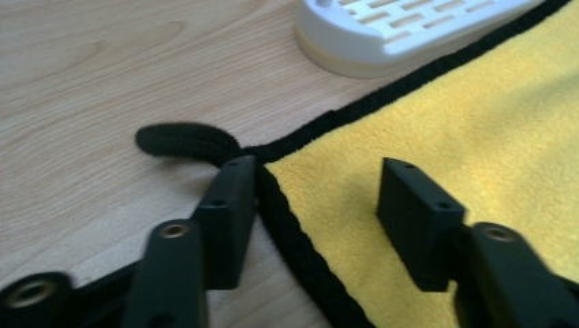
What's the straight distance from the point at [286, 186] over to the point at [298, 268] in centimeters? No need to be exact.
3cm
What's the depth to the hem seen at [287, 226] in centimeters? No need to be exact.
10cm
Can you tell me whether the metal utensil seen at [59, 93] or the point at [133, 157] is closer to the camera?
not in the image
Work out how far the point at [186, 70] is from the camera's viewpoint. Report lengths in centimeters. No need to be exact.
15cm
